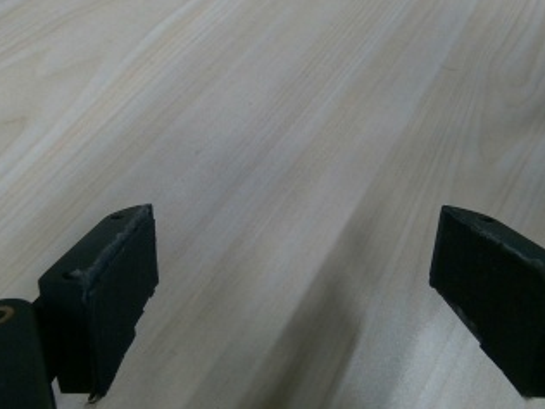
Of the two, point <37, 339> and point <78, 225>, the farther is point <78, 225>.
The distance from the camera to point <154, 31> is 176 millimetres.
Looking at point <168, 206> and point <468, 145>, the camera sits closer to point <168, 206>.
Along the camera's viewing axis, point <319, 383> is 119 millimetres out.
In this image, the depth of point <133, 57> is roughly 168 millimetres.
